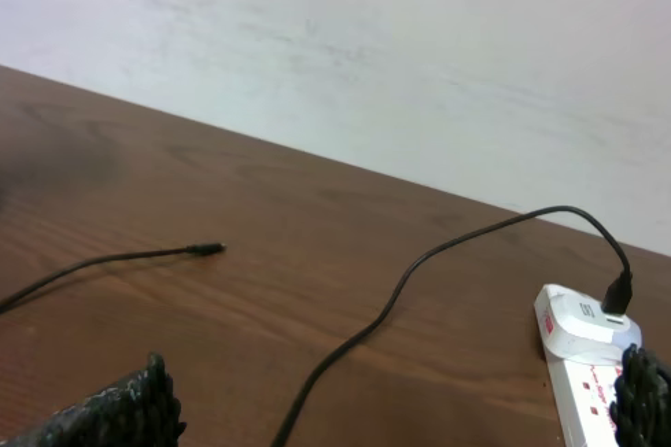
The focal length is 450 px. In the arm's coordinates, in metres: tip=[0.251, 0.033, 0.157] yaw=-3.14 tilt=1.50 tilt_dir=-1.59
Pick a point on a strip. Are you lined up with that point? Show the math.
Strip: at (578, 368)
Spot straight below the gripper: below the picture
Gap right in the picture ≈ 0.175 m
Gap up in the picture ≈ 0.183 m
Picture right, in the arm's axes = (cos(yaw), sin(yaw)) = (cos(-3.14), sin(-3.14)) = (-1.000, -0.002)
Picture up, in the arm's axes = (-sin(yaw), cos(yaw)) = (0.002, -1.000)
Move = gap right · picture right + gap up · picture up = 0.175 · (-1.000, -0.002) + 0.183 · (0.002, -1.000) = (-0.175, -0.183) m
Goal = tip + move = (0.251, 0.033) + (-0.175, -0.183) = (0.076, -0.150) m
Length of the move = √((-0.175)² + (-0.183)²) = 0.253 m
Lined up (within 0.02 m)? 0.253 ≥ 0.02, so no
